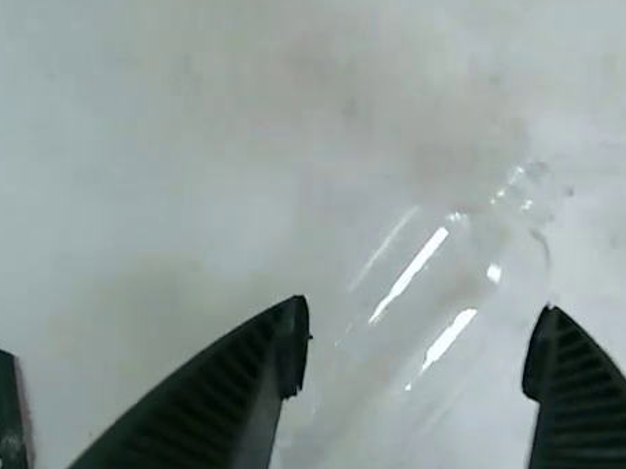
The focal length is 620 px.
- how much farther the spot at pixel (183, 10) is than the spot at pixel (122, 439): 8.0 cm
- camera depth of the spot at pixel (331, 324): 18.1 cm
- the spot at pixel (231, 159) camera distance: 17.7 cm
- depth reading for the spot at pixel (520, 56): 16.5 cm
- the spot at pixel (331, 324) / the spot at pixel (519, 231) distance: 6.0 cm
- the spot at pixel (227, 322) observed depth: 18.5 cm
- measured depth of the spot at pixel (519, 231): 17.0 cm
- distance from the spot at pixel (183, 10) to the spot at pixel (122, 439): 12.2 cm
